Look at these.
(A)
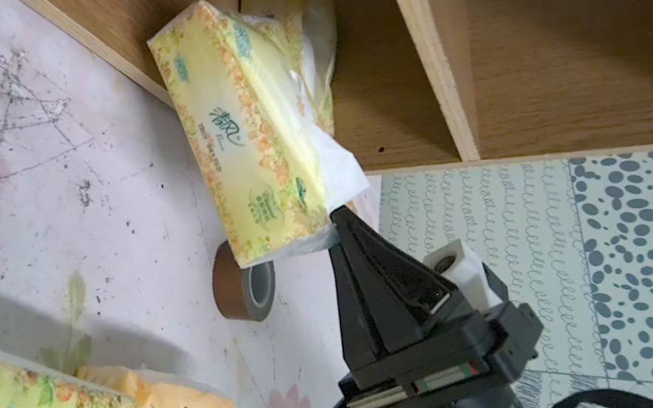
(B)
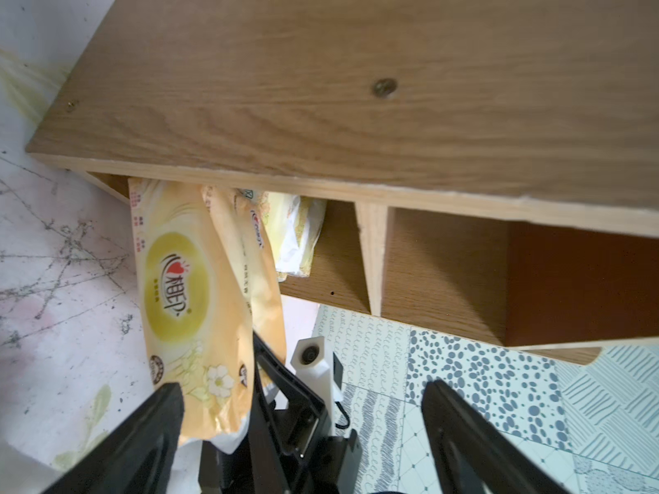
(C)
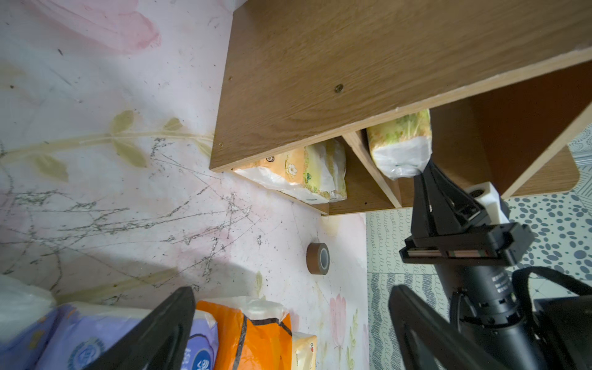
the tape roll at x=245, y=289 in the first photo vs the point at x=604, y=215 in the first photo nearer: the tape roll at x=245, y=289 in the first photo
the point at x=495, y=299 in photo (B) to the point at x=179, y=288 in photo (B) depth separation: 0.240 metres
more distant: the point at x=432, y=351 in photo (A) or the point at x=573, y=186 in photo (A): the point at x=573, y=186 in photo (A)
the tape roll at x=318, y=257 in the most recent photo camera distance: 0.398 metres
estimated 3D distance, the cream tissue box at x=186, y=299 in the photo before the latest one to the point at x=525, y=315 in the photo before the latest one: 0.329 metres
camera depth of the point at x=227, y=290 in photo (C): 0.247 metres
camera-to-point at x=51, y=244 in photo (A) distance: 0.223 metres
